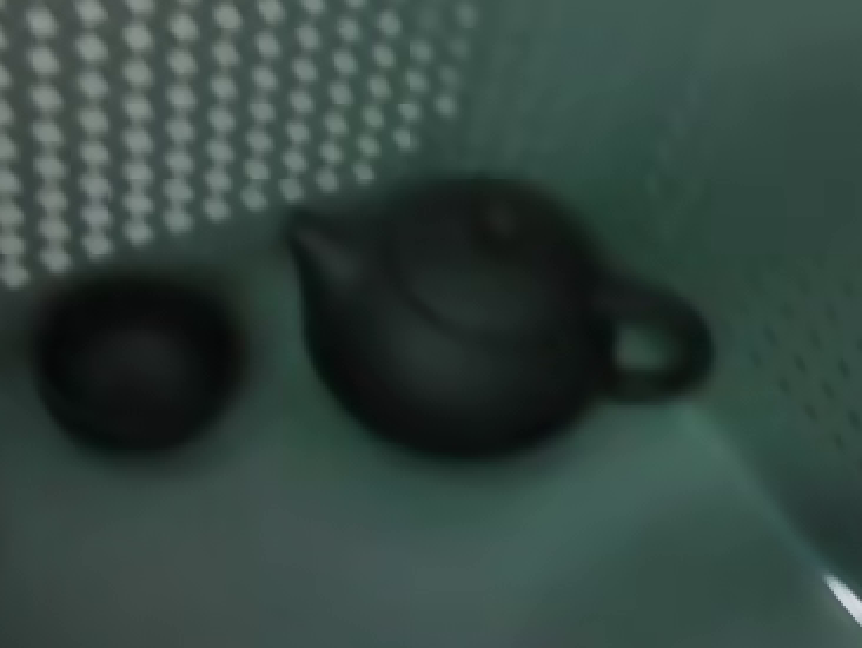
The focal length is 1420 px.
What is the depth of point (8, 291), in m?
0.33
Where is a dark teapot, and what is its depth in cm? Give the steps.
Position in the image: (479, 319)
Endpoints: (313, 354), (627, 280)
Size in the image = sqrt((627 - 313)^2 + (354 - 280)^2) = 323 px
True size ≈ 8.2 cm
Distance from the camera = focal length * true size / size in the image = 1420 * 8.2 / 323 = 36.0 cm
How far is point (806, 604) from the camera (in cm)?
36.8
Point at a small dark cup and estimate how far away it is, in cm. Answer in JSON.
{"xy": [140, 359], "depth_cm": 34.4}
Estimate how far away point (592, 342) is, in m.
0.35
